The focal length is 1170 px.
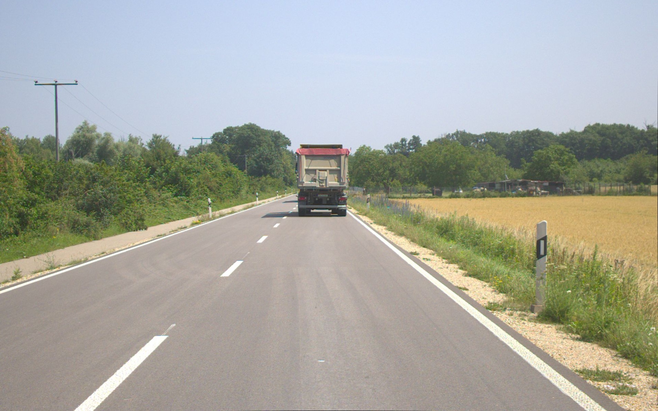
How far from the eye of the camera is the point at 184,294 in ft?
55.1

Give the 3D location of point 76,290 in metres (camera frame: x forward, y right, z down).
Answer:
(18.22, -3.89, 1.38)

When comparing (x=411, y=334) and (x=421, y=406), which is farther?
(x=411, y=334)

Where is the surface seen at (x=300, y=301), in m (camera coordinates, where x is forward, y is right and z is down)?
(15.53, -0.35, 1.32)

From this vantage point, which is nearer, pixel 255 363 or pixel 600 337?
pixel 255 363

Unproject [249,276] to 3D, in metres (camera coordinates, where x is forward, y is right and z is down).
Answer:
(19.52, -1.29, 1.25)

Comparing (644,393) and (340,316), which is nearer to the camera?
(644,393)

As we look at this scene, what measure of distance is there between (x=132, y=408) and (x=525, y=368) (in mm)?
3484

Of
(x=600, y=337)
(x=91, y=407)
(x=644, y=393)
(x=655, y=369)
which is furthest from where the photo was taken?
(x=600, y=337)

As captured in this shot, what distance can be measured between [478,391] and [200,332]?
410cm

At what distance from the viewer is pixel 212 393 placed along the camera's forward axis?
8.65 meters

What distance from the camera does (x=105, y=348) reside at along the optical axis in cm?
1129

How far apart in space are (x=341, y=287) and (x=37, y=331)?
5884mm

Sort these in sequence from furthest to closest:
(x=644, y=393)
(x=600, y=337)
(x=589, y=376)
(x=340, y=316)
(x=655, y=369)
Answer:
1. (x=340, y=316)
2. (x=600, y=337)
3. (x=655, y=369)
4. (x=589, y=376)
5. (x=644, y=393)

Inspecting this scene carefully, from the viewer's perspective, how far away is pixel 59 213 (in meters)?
39.7

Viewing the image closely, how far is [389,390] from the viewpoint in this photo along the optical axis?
8890mm

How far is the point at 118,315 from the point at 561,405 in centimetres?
738

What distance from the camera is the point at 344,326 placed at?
12.8 metres

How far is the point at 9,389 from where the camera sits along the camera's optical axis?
9.06 m

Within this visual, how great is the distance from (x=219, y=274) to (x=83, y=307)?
4.88 m

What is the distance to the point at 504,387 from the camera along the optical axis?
8945 millimetres

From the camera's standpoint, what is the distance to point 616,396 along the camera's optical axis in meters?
8.83

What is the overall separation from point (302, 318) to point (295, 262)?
10012 mm
